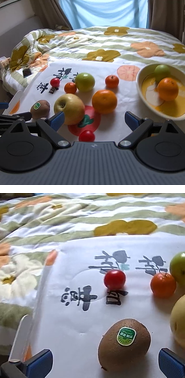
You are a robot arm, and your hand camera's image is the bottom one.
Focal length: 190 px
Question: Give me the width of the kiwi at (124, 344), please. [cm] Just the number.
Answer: 6.1

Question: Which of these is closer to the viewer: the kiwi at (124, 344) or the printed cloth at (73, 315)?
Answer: kiwi

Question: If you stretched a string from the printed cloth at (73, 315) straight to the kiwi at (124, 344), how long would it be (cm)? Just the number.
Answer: 10.2

